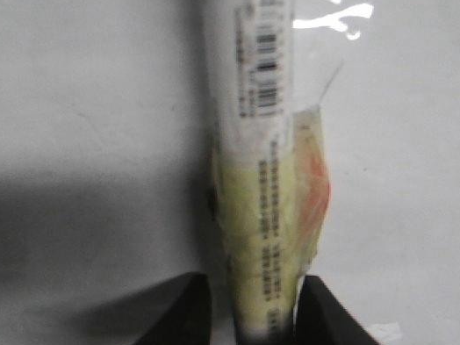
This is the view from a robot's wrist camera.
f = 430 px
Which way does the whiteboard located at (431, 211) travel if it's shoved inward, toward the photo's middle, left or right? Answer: left
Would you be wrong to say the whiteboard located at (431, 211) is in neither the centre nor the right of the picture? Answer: yes
